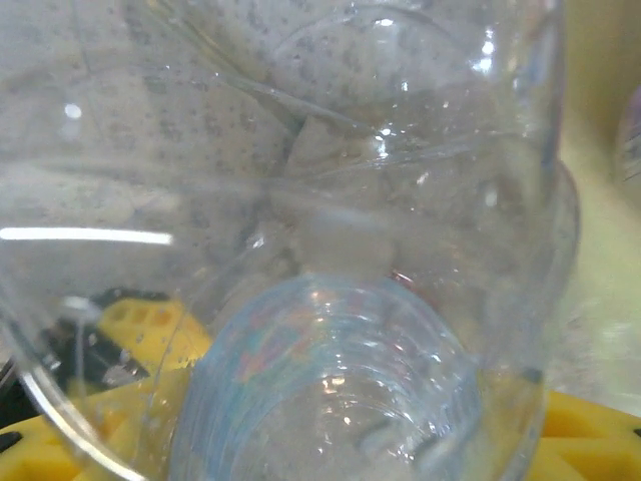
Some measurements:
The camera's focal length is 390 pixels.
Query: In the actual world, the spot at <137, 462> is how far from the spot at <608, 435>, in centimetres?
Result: 7.4 cm
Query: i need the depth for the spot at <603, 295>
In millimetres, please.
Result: 362 mm
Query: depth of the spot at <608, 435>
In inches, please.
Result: 2.4 in
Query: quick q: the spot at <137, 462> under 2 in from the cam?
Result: no
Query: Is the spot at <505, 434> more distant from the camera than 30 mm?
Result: yes
